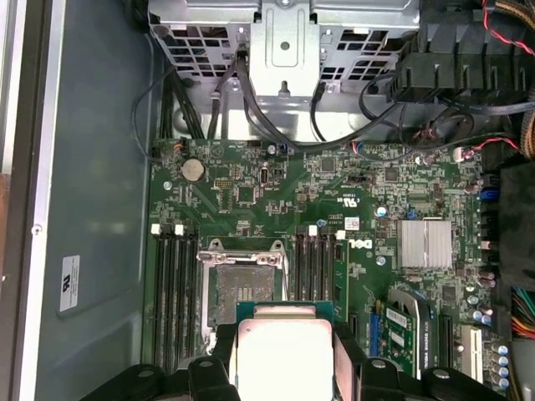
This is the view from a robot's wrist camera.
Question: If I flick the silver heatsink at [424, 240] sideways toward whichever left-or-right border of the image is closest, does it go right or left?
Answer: right

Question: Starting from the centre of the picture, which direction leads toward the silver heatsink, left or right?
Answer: right

